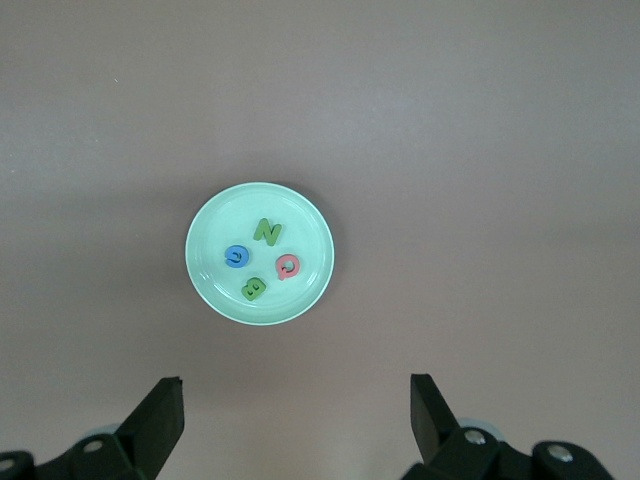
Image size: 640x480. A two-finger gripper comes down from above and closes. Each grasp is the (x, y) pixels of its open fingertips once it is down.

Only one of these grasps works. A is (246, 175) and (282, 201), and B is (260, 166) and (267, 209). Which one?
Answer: B

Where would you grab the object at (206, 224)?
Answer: [[176, 246], [224, 245]]

